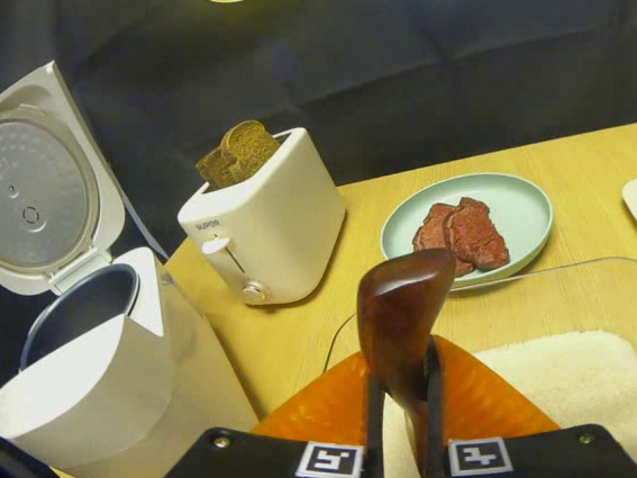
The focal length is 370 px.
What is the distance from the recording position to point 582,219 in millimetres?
327

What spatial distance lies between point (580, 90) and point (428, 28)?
294 millimetres

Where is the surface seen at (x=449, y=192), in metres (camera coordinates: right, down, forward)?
(0.179, -0.070, 0.466)

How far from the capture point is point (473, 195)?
0.446 metres

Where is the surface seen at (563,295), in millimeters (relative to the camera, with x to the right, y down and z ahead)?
(218, 67, 273)

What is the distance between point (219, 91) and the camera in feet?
2.111

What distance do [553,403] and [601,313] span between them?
0.338 ft

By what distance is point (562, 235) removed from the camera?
1.074ft

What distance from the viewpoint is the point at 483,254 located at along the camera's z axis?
345 millimetres

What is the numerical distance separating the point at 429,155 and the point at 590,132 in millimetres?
314

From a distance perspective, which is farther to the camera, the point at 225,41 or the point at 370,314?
the point at 225,41

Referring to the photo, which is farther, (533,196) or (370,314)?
(533,196)

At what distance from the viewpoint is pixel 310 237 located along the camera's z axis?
44.8 cm

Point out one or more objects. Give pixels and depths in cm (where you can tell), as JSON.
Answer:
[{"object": "open rice cooker", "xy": [106, 379]}, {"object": "dark wooden spoon", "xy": [398, 312], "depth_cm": 9.5}, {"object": "white toaster", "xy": [263, 227], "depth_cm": 38.4}, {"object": "wooden table", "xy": [611, 154], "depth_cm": 38.3}]

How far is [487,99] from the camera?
0.522 meters

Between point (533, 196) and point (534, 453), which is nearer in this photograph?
point (534, 453)

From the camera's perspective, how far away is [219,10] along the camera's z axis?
1.775ft

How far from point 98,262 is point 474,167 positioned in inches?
22.42
